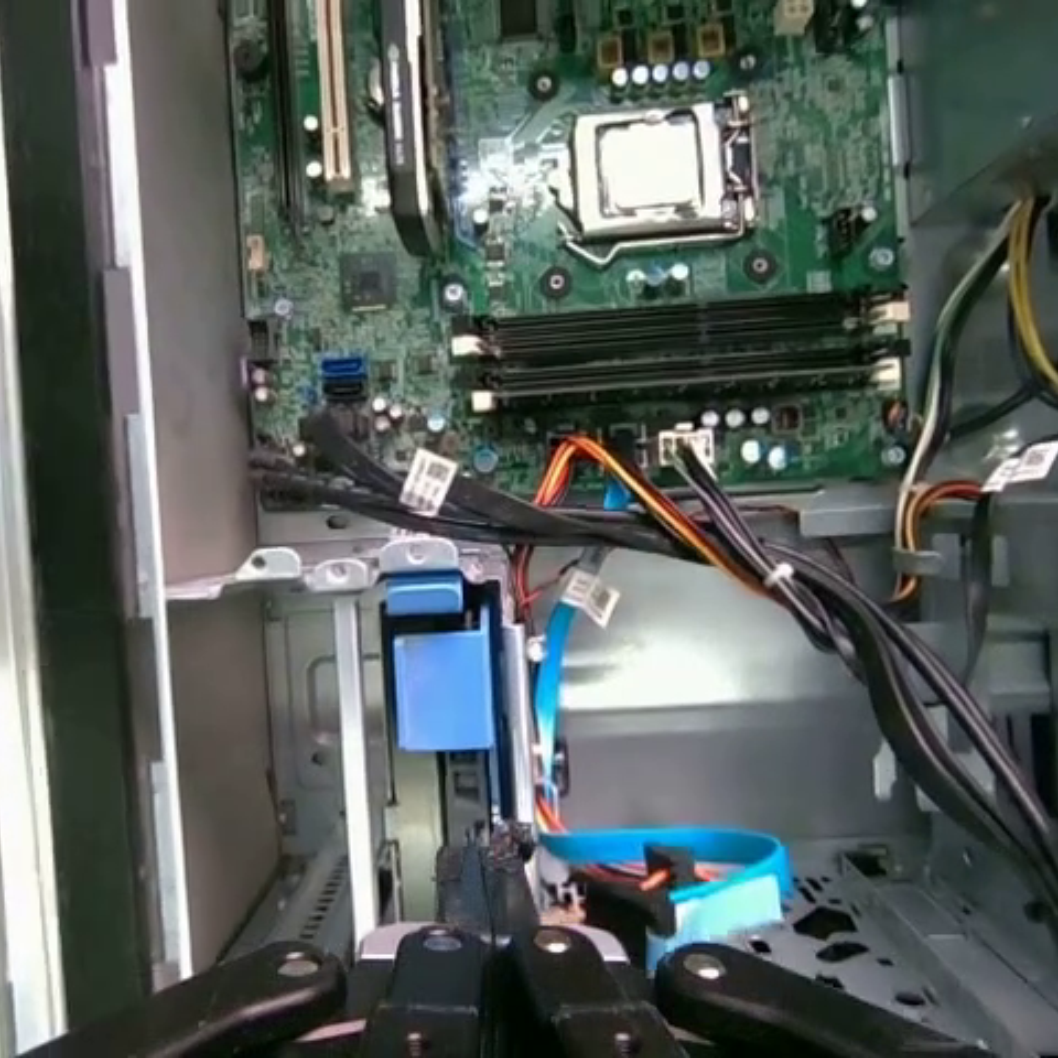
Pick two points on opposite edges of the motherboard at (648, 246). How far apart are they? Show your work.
Actual span ≈ 24.5 cm
Edge pixels: (243, 246), (902, 246)
Span in pixels = 902 − 243 = 659 px
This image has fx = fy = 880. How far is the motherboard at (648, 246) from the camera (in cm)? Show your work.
Distance = focal length × actual span / span in pixels = 880 × 24.5 / 659 = 32.7 cm
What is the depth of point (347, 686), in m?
0.20
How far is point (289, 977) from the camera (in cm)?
10.2
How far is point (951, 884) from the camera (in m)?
0.31
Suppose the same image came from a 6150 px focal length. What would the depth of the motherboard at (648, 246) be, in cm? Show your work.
Distance = focal length × actual span / span in pixels = 6150 × 24.5 / 659 = 228.6 cm
